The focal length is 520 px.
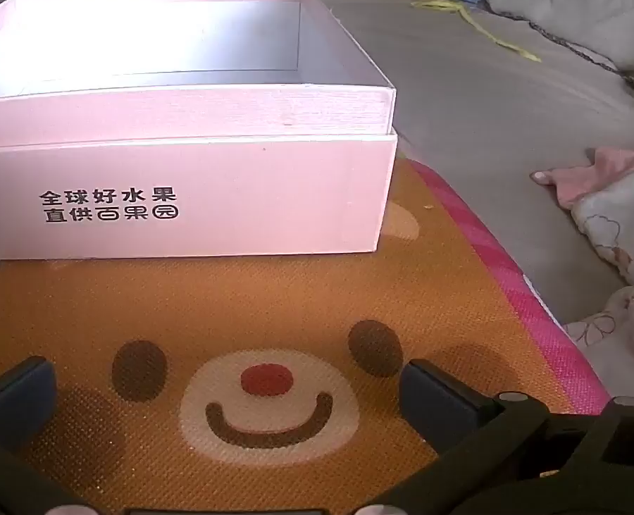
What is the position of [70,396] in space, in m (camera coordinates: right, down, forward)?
(-0.073, 0.043, 0.141)

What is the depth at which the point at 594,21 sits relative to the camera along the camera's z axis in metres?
0.801

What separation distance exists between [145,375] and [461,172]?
1.117 feet

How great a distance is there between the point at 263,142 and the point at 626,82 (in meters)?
0.761

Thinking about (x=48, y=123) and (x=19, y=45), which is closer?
(x=48, y=123)

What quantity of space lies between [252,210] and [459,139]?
33.8cm

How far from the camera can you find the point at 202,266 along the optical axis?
0.192 meters

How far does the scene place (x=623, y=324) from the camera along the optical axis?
28.3 centimetres

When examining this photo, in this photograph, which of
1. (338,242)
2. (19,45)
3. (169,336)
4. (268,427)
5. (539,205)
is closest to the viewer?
(268,427)

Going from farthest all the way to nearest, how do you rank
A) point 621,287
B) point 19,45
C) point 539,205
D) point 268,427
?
point 539,205
point 621,287
point 19,45
point 268,427

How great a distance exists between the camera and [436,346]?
0.173 metres

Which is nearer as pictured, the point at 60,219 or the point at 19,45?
the point at 60,219

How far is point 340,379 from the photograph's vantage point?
0.160 meters

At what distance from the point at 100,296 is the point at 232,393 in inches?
2.45

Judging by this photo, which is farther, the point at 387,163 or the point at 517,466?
the point at 387,163

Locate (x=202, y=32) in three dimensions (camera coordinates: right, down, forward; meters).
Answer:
(-0.071, -0.148, 0.316)

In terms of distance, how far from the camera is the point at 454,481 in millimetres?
65

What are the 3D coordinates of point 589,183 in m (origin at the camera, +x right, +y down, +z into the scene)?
(0.242, -0.061, 0.414)

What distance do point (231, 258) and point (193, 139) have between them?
5.1 centimetres

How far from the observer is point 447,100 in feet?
1.762

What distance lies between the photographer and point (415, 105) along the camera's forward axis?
20.40 inches

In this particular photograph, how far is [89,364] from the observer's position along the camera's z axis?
0.152 meters

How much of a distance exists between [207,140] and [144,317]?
63 mm
